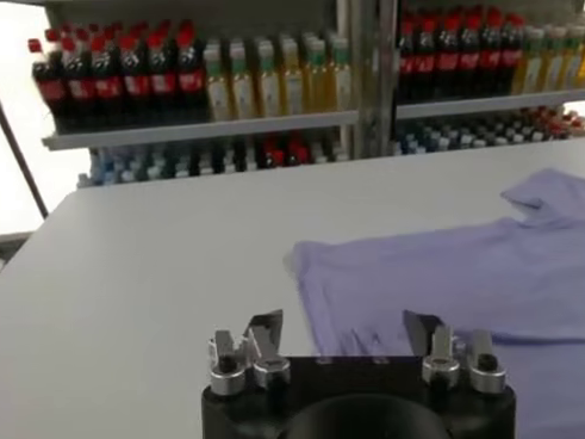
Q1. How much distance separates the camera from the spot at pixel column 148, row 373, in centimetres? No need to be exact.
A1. Roughly 35 cm from the viewpoint.

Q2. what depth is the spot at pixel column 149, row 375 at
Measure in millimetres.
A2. Looks like 351 mm.

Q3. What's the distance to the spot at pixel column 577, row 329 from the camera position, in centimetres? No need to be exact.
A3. Roughly 35 cm.

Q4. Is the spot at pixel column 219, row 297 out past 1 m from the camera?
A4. No

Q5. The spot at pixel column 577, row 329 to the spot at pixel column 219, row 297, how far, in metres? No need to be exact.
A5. Approximately 0.36 m.

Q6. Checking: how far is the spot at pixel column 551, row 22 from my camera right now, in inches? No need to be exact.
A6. 50 in from the camera.

